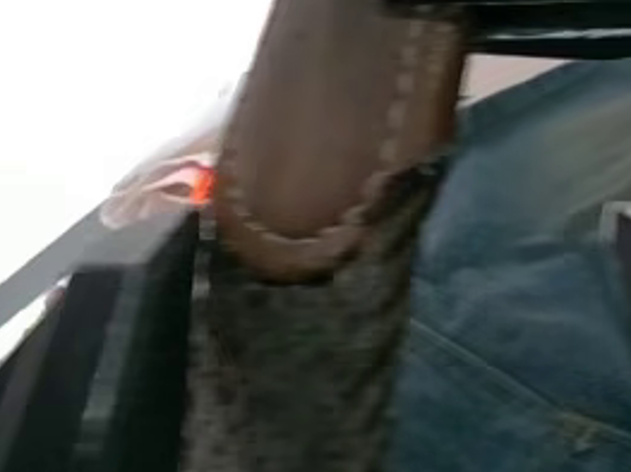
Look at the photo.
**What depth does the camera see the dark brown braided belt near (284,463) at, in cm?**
11 cm

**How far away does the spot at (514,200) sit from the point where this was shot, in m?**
0.43 m

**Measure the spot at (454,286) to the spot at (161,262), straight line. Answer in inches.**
12 in

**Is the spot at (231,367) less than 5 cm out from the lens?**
nope

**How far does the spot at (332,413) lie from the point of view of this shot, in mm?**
102 mm

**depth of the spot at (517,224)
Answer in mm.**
405 mm

